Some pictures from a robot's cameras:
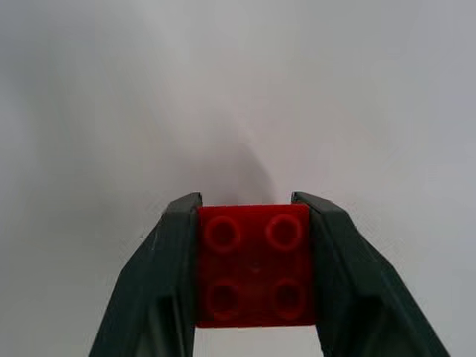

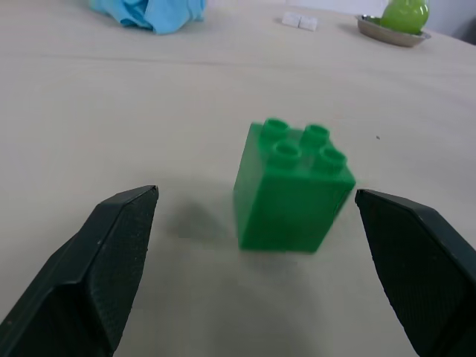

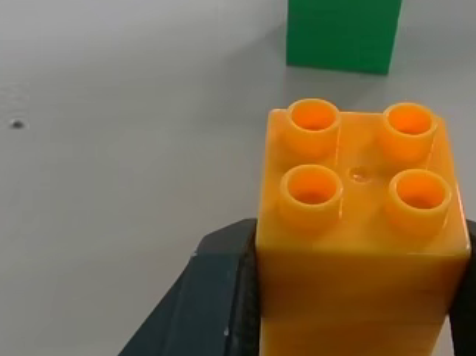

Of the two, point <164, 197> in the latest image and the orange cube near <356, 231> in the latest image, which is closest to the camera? The orange cube near <356, 231> in the latest image.
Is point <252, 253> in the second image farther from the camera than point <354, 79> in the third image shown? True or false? False.
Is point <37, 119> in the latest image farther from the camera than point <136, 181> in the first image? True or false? True.
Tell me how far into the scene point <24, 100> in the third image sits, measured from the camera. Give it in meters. 0.169 metres.
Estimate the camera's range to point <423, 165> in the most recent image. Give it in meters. 0.093 metres.
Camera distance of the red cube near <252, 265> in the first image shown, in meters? 0.073 metres.
